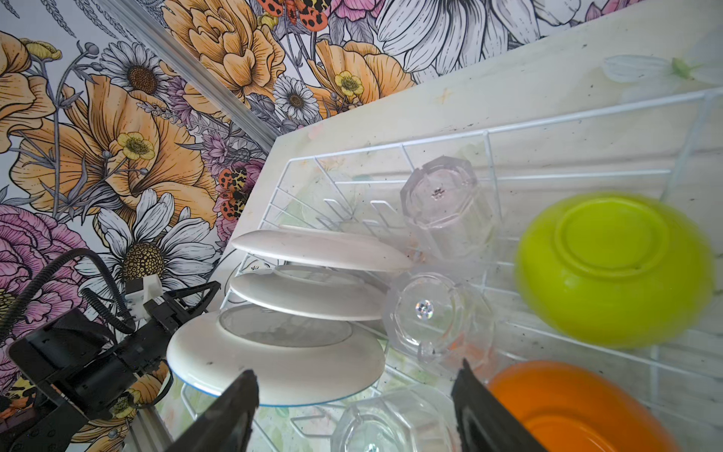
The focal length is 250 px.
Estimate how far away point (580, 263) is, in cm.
16.4
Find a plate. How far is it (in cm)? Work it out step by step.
Position in the image: (314, 360)
Edge pixels: (171, 338), (378, 377)
Apparent span = √((378 - 171)² + (377 - 338)²) = 211 px
Actual span ≈ 17.5 cm
Distance from the camera = focal length × actual span / apparent span = 250 × 17.5 / 211 = 20.7 cm
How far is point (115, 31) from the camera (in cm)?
53.9
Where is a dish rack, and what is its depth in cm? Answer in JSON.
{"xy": [540, 161], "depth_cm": 28.9}
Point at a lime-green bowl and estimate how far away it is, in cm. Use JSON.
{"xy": [613, 269], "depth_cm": 15.6}
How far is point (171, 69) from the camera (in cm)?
61.6
